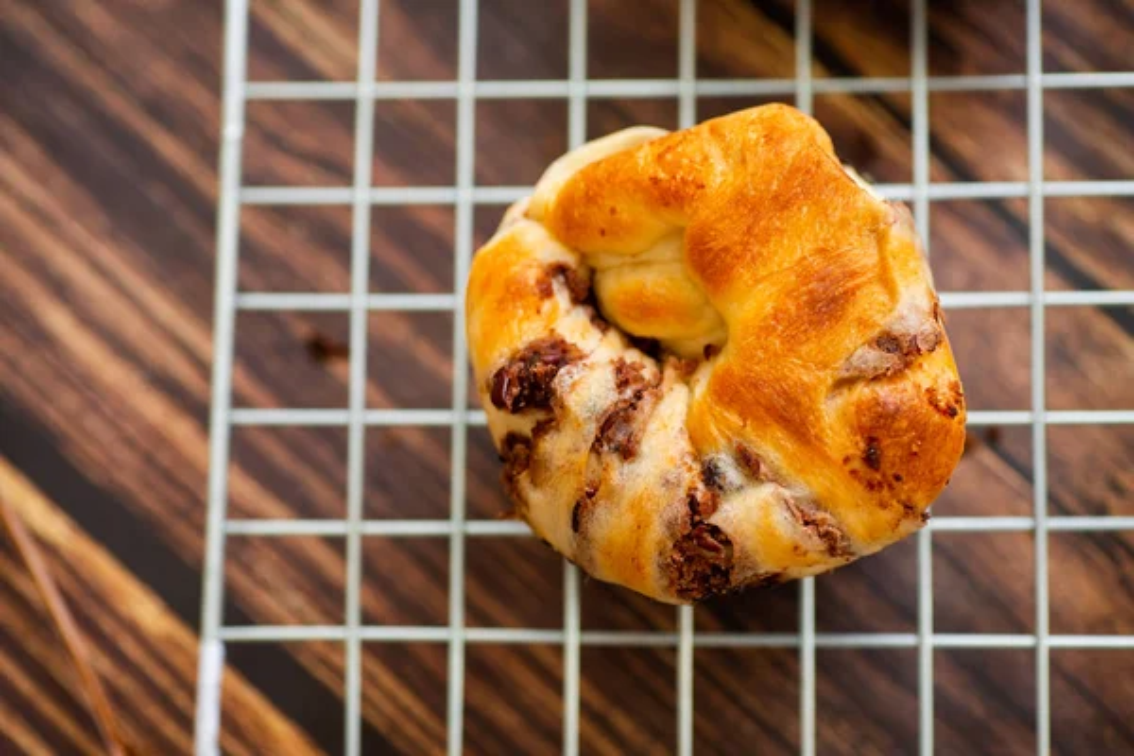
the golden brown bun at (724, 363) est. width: 9.3 cm
